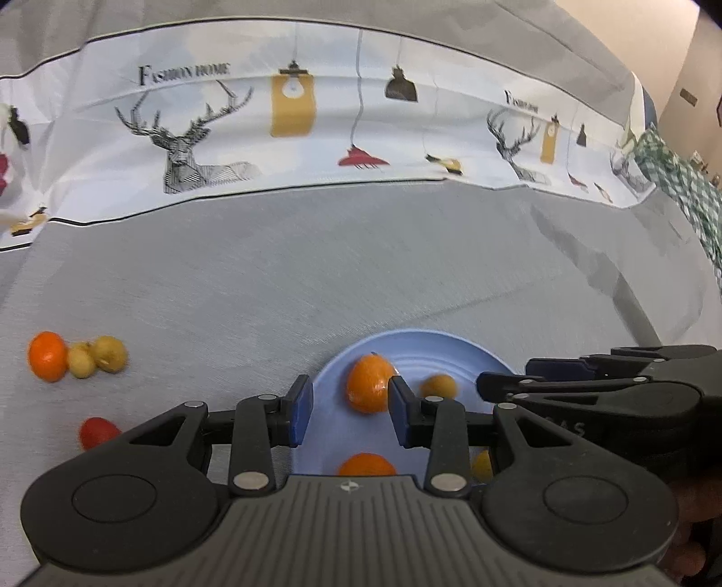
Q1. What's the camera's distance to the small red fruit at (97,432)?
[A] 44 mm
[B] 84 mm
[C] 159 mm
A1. C

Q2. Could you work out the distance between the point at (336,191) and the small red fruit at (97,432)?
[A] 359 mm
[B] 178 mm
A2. A

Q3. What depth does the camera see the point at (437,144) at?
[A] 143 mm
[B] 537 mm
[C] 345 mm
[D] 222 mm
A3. B

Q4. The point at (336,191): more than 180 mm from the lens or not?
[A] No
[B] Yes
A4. B

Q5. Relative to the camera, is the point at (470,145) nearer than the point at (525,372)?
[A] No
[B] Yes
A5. A

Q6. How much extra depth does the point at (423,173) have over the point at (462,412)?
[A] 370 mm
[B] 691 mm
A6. A

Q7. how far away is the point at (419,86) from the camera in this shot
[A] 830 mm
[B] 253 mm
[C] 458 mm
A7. C

